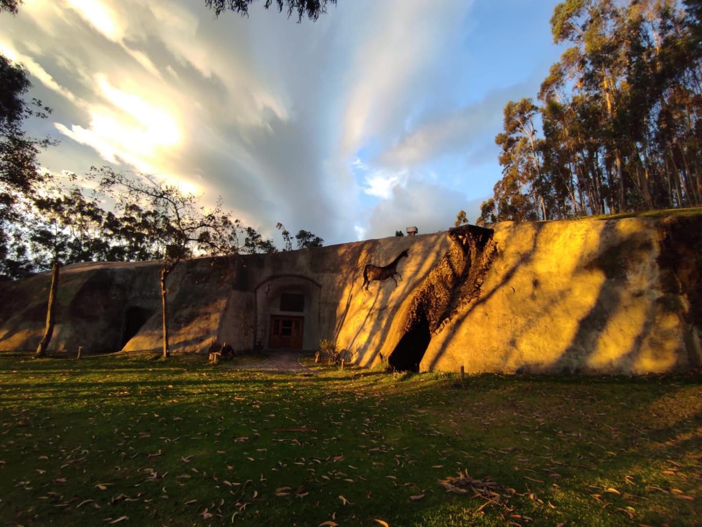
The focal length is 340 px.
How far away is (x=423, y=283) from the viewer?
1462 cm

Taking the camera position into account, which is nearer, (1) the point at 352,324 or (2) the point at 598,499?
(2) the point at 598,499

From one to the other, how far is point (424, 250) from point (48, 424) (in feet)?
48.9

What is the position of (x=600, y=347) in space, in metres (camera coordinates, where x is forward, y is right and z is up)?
(9.96, 7.39, -2.47)

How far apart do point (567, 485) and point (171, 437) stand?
6.08 metres

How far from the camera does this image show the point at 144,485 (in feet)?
13.4

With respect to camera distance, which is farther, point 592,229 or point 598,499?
point 592,229

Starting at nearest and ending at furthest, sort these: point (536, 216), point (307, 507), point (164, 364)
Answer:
point (307, 507) < point (164, 364) < point (536, 216)

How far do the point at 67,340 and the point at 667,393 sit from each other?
88.5 ft

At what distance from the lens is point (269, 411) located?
7.70 meters

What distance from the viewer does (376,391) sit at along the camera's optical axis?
10.7 meters

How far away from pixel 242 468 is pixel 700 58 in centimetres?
3302

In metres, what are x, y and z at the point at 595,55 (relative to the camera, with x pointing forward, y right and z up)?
(26.12, 18.94, 16.08)

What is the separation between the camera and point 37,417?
6.75 metres

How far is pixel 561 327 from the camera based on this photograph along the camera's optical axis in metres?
10.6

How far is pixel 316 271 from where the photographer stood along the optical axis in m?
22.5

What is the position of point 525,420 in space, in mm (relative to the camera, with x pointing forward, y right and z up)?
(7297, 3779, -3389)

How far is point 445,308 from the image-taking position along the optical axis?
521 inches

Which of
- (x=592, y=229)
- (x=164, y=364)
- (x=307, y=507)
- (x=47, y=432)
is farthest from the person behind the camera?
(x=164, y=364)

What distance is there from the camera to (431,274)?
1453 centimetres

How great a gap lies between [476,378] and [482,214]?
3082cm

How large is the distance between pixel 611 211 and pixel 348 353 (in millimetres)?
29436

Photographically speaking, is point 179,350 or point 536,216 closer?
point 179,350
